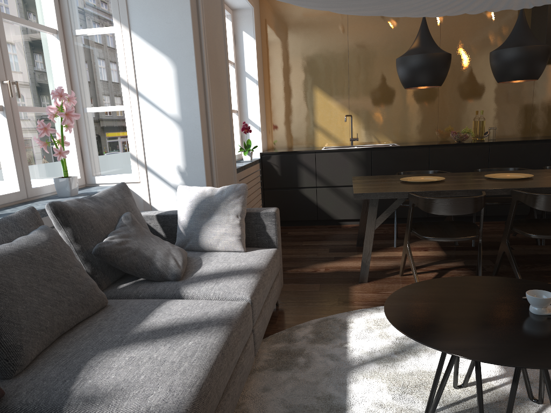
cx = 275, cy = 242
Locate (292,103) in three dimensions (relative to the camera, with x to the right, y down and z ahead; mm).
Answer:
(221, -1757, 6022)

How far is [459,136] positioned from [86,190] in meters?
3.99

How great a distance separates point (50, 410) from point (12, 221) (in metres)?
0.98

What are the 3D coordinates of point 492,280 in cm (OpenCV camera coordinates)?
(95, 17, 209)

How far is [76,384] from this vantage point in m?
1.48

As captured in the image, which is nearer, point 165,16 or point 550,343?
point 550,343

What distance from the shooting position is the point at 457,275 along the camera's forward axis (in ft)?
11.9

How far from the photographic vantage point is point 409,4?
1.13 meters

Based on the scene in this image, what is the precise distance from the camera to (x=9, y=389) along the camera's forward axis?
4.88 feet

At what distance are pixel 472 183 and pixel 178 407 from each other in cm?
302

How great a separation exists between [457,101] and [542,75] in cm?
97

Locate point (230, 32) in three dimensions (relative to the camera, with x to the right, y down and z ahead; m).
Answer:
(-1.09, -5.10, 11.57)

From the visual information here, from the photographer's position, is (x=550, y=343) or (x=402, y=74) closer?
(x=550, y=343)

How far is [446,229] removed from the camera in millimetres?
3399

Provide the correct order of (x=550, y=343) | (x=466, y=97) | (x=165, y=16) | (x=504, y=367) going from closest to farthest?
(x=550, y=343) < (x=504, y=367) < (x=165, y=16) < (x=466, y=97)

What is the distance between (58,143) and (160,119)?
72 centimetres

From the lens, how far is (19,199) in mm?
2887

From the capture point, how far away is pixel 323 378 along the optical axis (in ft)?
7.38

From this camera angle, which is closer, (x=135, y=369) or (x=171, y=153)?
(x=135, y=369)

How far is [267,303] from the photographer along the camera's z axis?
2.64 m

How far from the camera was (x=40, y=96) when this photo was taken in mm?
42566

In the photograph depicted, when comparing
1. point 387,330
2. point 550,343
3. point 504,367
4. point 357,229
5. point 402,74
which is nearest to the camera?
point 550,343

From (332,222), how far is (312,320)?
2.85 meters
